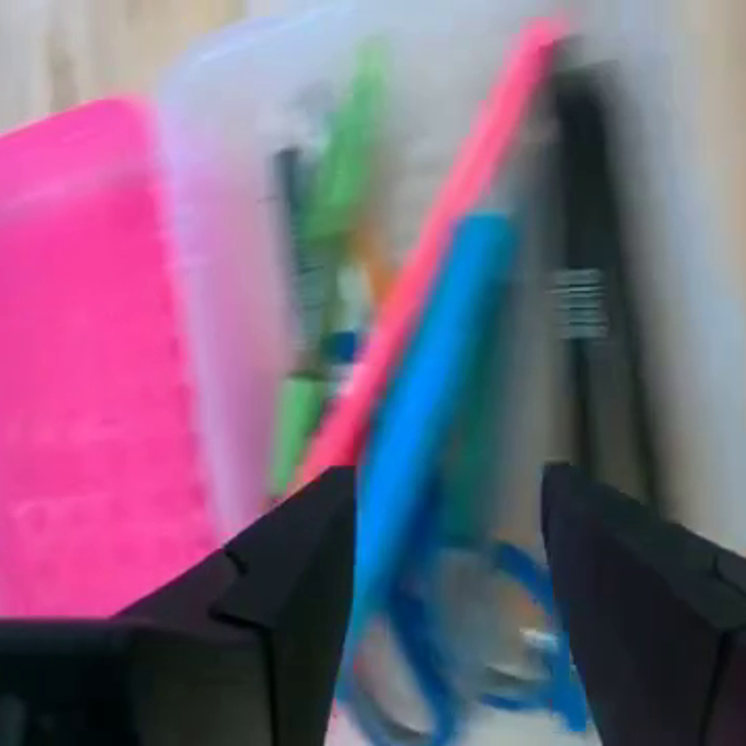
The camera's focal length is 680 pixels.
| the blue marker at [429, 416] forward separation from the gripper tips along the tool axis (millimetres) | 68 |
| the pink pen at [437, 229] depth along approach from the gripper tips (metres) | 0.088 |
